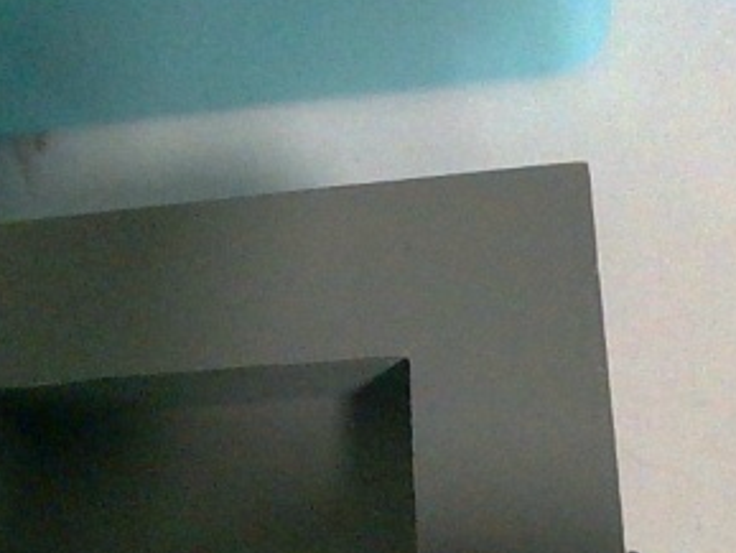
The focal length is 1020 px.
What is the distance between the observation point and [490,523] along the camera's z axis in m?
0.091

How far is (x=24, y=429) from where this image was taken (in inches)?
4.45

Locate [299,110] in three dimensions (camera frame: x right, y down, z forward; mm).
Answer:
(-16, -38, 238)

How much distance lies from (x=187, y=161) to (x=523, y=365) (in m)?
0.162

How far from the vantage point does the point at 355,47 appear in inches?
8.23

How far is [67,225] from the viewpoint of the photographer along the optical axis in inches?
4.28

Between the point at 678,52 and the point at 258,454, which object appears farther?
the point at 678,52

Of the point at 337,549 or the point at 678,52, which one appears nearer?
the point at 337,549

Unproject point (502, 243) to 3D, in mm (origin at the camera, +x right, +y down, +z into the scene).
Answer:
(13, -3, 101)

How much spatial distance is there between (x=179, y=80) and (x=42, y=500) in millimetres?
131

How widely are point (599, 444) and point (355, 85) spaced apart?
147 mm

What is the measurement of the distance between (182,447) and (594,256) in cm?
5.0

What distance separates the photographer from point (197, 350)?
102 millimetres

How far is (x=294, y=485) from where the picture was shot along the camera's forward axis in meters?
0.109

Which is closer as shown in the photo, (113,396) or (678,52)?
(113,396)

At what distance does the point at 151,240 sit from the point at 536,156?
0.437 ft

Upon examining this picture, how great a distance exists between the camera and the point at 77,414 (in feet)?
0.370

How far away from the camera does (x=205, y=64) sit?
21.7cm

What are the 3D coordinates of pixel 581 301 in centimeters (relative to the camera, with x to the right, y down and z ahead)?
(2.1, 0.3, 9.8)

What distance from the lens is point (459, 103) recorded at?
0.756 feet
